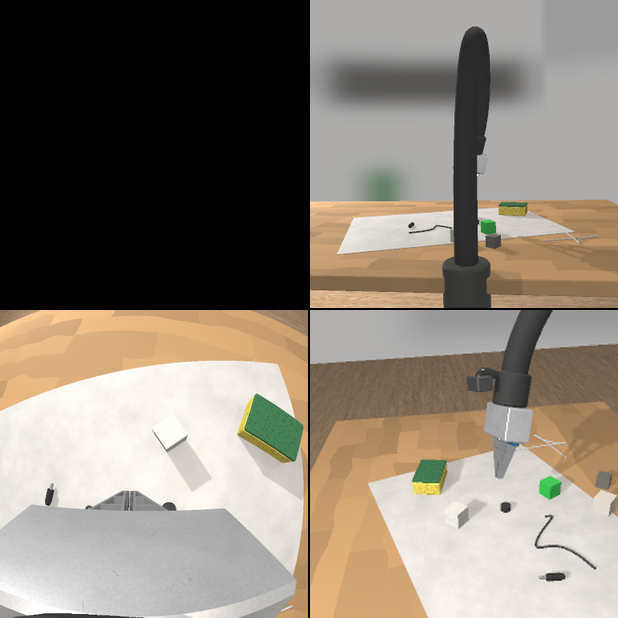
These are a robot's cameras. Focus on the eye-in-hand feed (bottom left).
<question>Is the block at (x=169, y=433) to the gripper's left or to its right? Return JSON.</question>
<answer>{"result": "right"}</answer>
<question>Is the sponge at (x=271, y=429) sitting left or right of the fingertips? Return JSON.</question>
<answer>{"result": "right"}</answer>
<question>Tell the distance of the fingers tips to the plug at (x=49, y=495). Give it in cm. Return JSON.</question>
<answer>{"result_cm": 18.3}</answer>
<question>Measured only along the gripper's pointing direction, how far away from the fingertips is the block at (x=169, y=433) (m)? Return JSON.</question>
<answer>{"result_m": 0.073}</answer>
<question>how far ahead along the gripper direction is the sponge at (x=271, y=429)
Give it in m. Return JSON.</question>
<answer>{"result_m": 0.043}</answer>
